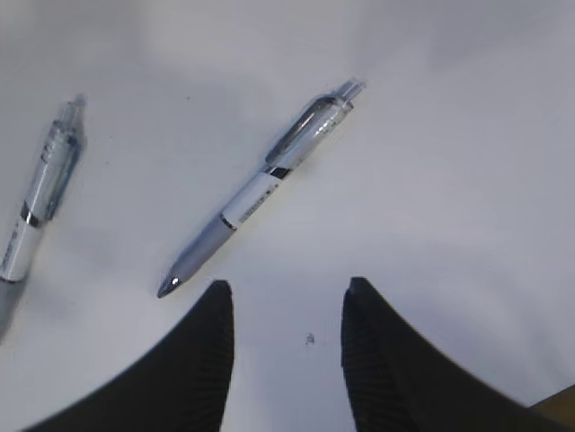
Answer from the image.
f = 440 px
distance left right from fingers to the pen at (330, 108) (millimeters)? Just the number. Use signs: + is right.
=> 24
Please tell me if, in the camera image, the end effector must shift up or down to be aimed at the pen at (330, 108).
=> up
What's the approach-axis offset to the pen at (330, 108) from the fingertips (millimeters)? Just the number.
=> 110
